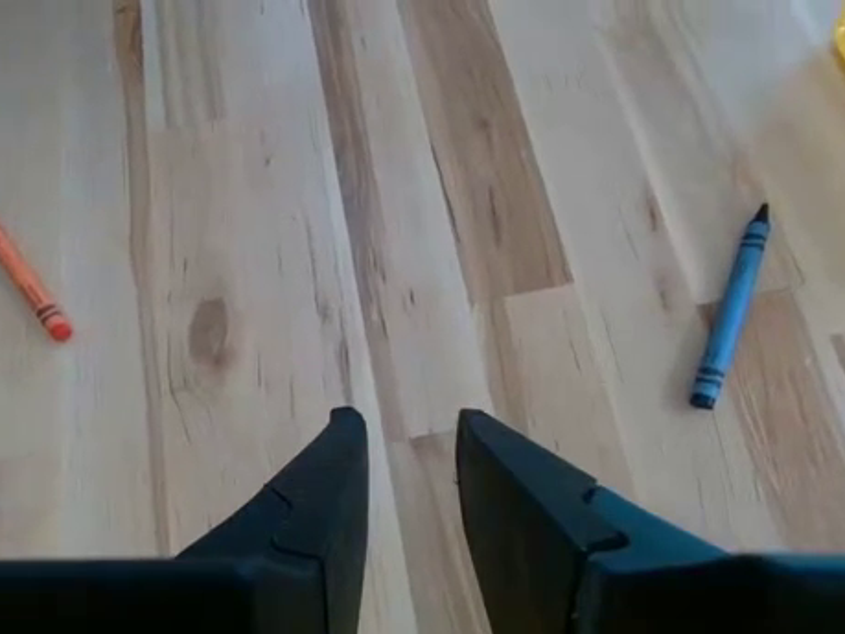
Input: How far must I translate sideways so my jaws align with the blue crayon at (739, 295)?
Output: Right 136 mm.
Input: Before grasping the orange crayon at (23, 275), does the gripper need to go left? (Y/N)
Output: Y.
Input: Along the tool's pointing axis, how far past the tip is the orange crayon at (23, 275)?
Output: Approx. 161 mm.
